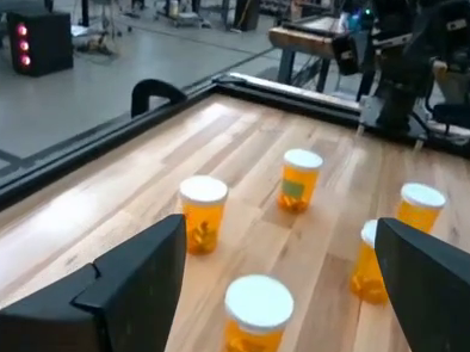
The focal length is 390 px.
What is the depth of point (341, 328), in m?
0.321
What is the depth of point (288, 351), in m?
0.295
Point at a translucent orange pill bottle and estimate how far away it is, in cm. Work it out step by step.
Position in the image: (258, 298)
Opposite edges: (226, 326), (283, 330)
Apparent span = sqrt((283 - 226)^2 + (330 - 326)^2) = 57 px
True span ≈ 3.7 cm
Distance from the camera = focal length * true span / apparent span = 390 * 3.7 / 57 = 25.3 cm
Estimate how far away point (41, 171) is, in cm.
44.0
